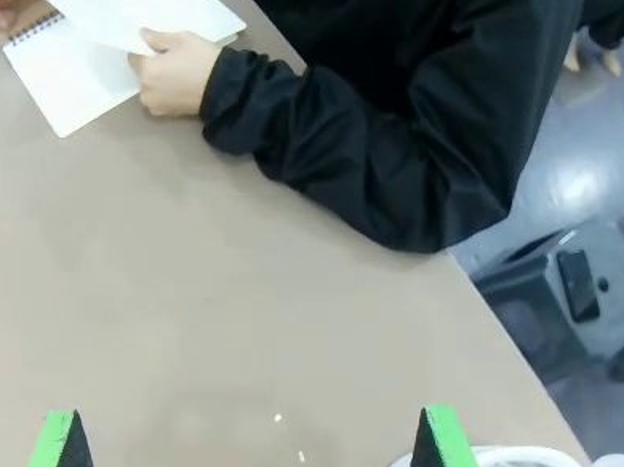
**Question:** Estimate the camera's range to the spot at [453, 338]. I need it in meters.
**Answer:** 0.514 meters.

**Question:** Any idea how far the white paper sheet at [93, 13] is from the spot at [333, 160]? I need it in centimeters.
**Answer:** 27.0 centimeters.

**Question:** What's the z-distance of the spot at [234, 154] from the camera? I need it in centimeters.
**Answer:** 50.3 centimeters.

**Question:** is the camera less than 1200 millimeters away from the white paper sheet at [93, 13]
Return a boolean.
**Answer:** True

